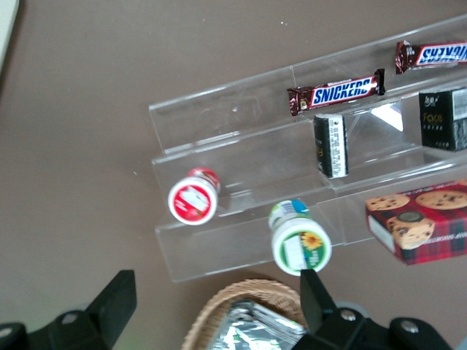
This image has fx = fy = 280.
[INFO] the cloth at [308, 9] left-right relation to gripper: cloth not visible
